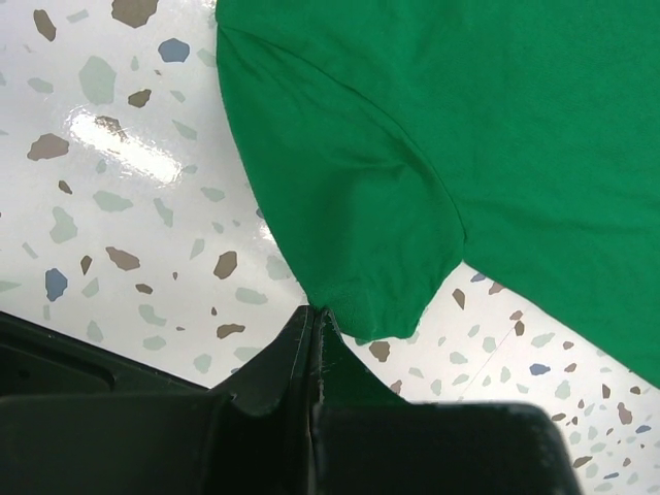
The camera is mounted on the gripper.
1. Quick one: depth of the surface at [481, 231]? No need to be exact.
It's roughly 28 cm from the lens.
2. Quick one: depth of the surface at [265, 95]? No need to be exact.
It's roughly 23 cm from the lens.
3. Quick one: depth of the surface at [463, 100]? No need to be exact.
It's roughly 25 cm from the lens.
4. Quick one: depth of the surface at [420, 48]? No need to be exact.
It's roughly 23 cm from the lens.
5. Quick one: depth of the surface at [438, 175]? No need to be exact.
It's roughly 26 cm from the lens.
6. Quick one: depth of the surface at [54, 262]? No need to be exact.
It's roughly 24 cm from the lens.
